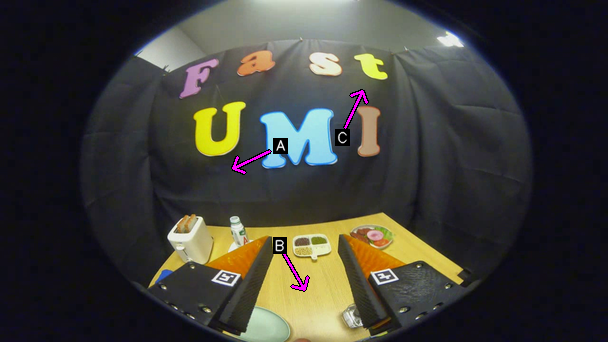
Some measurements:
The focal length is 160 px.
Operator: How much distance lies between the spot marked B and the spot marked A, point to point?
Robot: 639 millimetres.
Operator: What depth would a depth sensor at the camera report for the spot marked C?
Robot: 692 millimetres.
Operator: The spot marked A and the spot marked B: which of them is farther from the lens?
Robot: The spot marked A.
